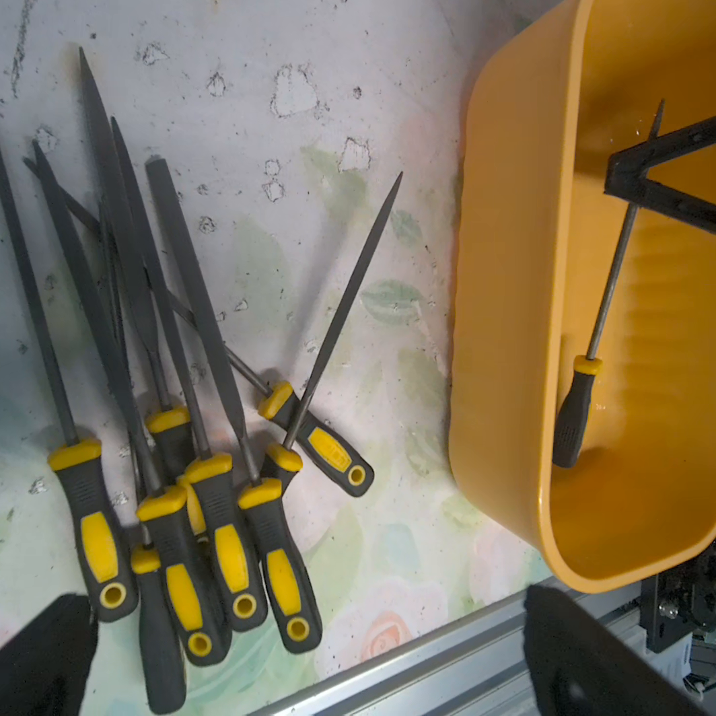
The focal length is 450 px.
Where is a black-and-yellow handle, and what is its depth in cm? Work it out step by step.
Position in the image: (77, 461)
Endpoints: (71, 445), (124, 616)
Span in the image = sqrt((124 - 71)^2 + (616 - 445)^2) = 179 px
Actual span ≈ 6.0 cm
Distance = focal length * actual span / span in the image = 450 * 6.0 / 179 = 15.1 cm
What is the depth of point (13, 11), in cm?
14.1
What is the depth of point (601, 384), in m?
0.277
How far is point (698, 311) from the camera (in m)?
0.248
